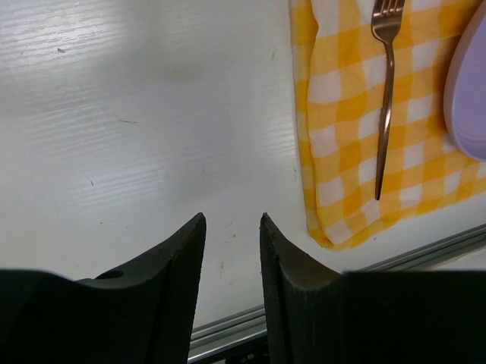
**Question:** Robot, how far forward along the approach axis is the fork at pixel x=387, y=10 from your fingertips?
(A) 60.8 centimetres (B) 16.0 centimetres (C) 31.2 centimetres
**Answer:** B

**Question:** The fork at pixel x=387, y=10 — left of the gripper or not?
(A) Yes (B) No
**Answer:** B

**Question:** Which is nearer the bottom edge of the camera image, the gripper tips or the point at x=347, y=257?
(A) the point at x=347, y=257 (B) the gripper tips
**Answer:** A

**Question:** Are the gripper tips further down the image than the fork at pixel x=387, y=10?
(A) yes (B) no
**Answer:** A

